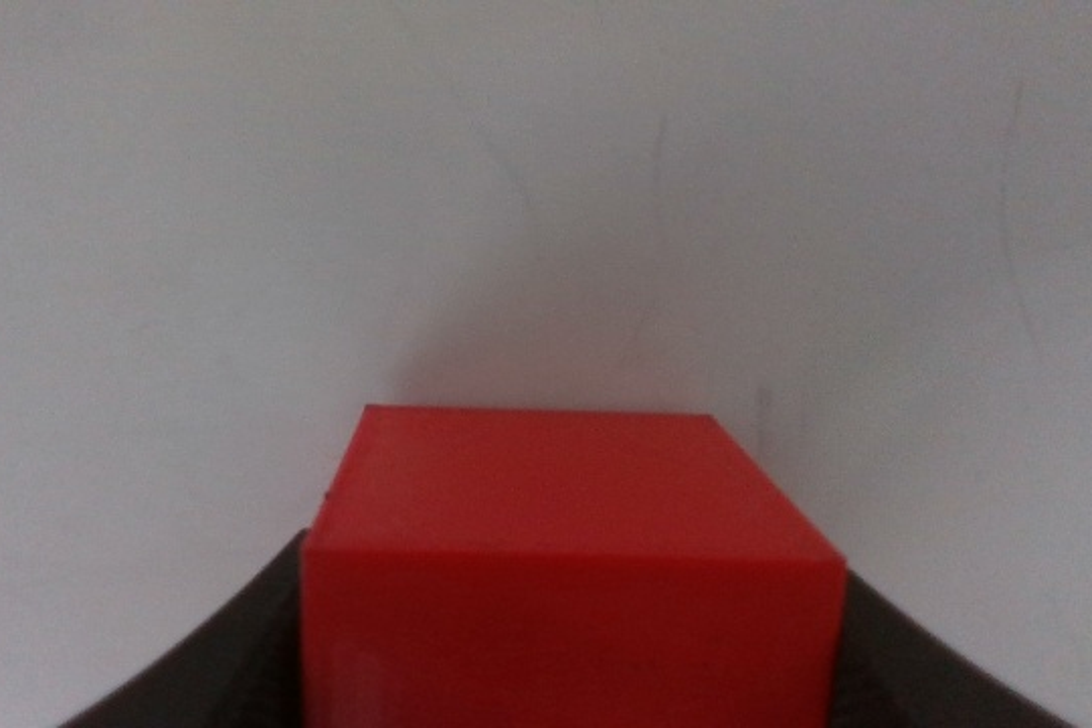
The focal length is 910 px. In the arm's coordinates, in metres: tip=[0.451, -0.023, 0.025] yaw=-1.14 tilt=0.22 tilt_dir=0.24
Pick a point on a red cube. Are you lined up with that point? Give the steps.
Red cube: at (573, 567)
Spot straight below the gripper: (534, 615)
Offset right in the picture ≈ 0.001 m
Offset up in the picture ≈ 0.018 m
Picture right, in the arm's axes = (cos(yaw), sin(yaw)) = (cos(-1.14), sin(-1.14)) = (0.418, -0.909)
Picture up, in the arm's axes = (-sin(yaw), cos(yaw)) = (0.909, 0.418)
Move = offset right × picture right + offset up × picture up = 0.001 × (0.418, -0.909) + 0.018 × (0.909, 0.418) = (0.017, 0.007) m
Goal = tip + move = (0.451, -0.023) + (0.017, 0.007) = (0.468, -0.016) m
Length of the move = √(0.017² + 0.007²) = 0.018 m
Lined up (within 0.02 m)? 0.018 < 0.02, so yes
